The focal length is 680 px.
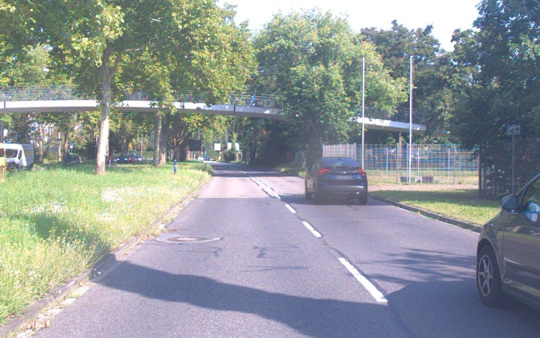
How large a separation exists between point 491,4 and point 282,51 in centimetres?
3166

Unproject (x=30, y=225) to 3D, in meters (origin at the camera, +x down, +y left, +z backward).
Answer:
(0.76, 3.41, -9.57)

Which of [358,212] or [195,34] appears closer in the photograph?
[358,212]

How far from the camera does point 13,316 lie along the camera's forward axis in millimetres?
5852

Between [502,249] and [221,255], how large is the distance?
481 centimetres

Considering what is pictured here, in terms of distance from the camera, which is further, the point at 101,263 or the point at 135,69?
the point at 135,69

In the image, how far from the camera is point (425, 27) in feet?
215

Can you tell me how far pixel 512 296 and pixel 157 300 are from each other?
357 cm

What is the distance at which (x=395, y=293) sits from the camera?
7581mm

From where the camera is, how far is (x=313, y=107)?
168 feet

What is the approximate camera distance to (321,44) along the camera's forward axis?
5165 cm

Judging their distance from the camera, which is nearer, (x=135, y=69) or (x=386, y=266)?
(x=386, y=266)

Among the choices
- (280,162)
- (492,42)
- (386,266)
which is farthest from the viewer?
(280,162)

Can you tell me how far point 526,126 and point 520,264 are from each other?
1650cm

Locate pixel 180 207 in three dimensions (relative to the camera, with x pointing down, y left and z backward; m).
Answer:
(1.08, 2.60, -19.60)

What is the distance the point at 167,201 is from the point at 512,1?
1120 centimetres

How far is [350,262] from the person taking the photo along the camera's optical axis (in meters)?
9.80

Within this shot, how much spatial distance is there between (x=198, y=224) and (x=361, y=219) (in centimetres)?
400

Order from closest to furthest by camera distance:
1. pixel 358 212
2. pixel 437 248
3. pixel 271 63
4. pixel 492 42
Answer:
pixel 437 248, pixel 358 212, pixel 492 42, pixel 271 63

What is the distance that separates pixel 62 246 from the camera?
28.2 feet

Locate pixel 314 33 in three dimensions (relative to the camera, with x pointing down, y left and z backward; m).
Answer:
(-9.25, -3.19, -48.29)

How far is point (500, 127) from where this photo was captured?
23.5m

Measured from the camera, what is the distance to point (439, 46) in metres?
64.1
